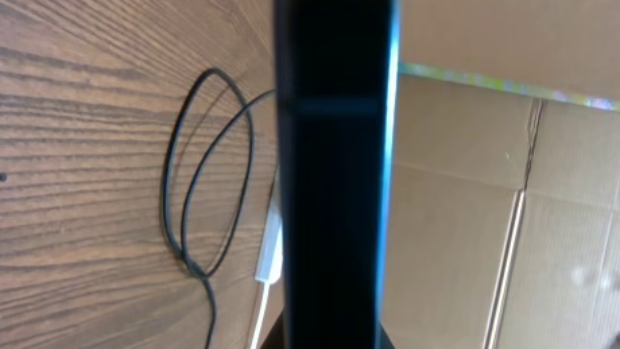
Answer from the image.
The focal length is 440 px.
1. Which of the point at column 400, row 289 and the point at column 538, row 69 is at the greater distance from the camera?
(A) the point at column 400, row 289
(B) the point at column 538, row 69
A
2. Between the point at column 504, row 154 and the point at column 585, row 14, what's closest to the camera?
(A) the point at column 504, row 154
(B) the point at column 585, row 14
B
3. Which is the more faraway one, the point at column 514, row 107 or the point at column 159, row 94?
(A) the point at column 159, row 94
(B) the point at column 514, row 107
B
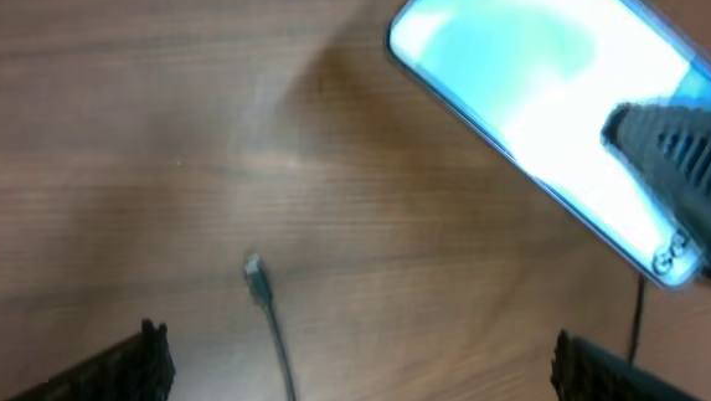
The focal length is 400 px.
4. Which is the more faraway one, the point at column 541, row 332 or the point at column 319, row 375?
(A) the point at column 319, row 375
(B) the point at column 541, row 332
B
